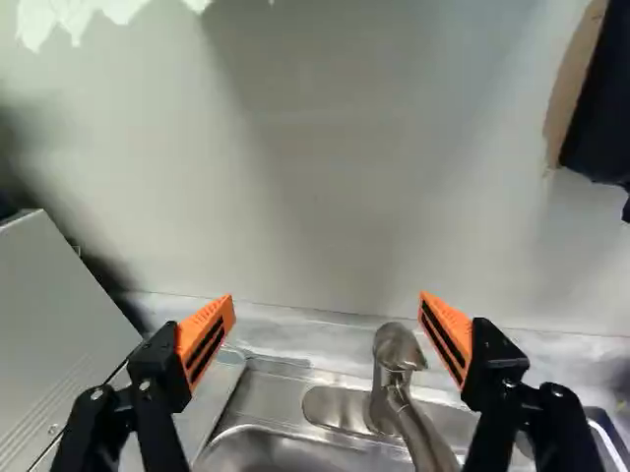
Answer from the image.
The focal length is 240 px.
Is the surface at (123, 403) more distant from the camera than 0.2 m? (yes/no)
No.
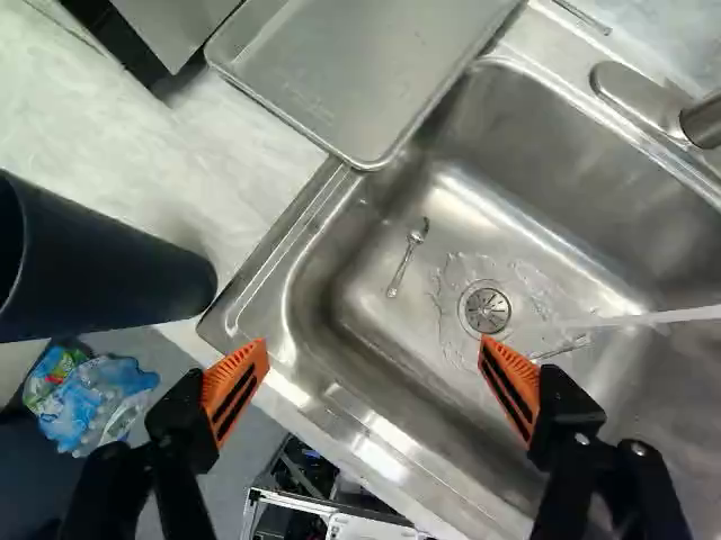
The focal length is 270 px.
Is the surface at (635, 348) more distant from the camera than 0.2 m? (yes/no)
Yes.
